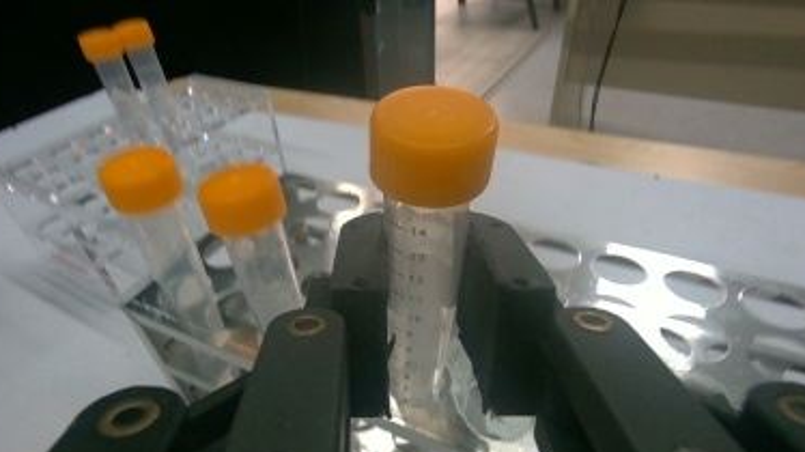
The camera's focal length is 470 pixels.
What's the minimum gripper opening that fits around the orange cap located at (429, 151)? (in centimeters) 2
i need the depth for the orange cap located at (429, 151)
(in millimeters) 62
